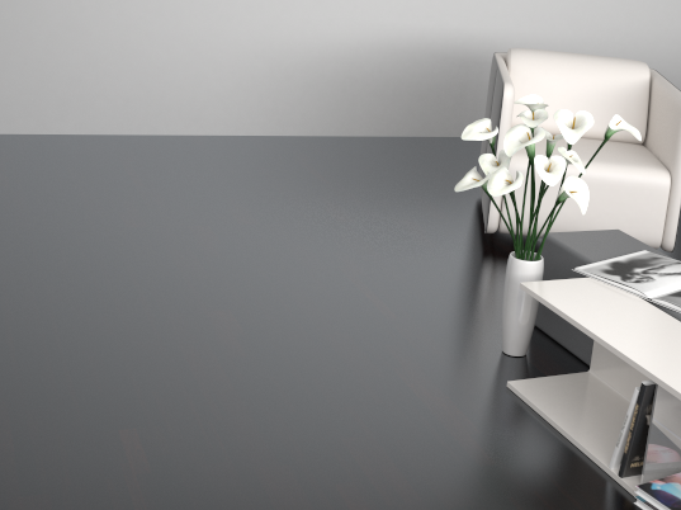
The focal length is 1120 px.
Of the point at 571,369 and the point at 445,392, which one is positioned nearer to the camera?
the point at 445,392

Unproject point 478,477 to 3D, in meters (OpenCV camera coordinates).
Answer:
(0.33, 0.53, 2.72)

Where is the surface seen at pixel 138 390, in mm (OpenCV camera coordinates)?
(-523, 348, 3031)

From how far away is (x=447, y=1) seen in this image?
601 cm

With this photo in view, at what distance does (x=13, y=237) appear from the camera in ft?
13.4

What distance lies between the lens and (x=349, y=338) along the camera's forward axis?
11.3ft

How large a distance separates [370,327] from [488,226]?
3.35ft

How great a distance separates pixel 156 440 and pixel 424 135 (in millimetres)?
3738

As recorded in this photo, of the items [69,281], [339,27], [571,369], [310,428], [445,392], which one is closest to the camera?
[310,428]

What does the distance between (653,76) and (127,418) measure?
2960 millimetres

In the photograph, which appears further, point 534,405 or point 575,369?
point 575,369

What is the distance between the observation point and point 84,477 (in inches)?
103

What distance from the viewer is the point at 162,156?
5.34 m

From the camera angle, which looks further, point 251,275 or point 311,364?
point 251,275

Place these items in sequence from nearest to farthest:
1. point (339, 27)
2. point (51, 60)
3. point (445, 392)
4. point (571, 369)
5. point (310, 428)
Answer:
point (310, 428) → point (445, 392) → point (571, 369) → point (51, 60) → point (339, 27)

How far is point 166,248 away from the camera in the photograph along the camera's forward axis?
4109 mm

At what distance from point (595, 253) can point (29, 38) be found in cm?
316

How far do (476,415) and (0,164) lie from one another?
2.81 m

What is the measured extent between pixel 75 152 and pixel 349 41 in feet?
5.13

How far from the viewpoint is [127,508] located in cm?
250

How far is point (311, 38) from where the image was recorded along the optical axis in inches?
229

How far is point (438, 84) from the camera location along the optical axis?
616 centimetres

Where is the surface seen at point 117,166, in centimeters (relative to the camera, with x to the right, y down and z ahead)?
(-100, -40, 510)
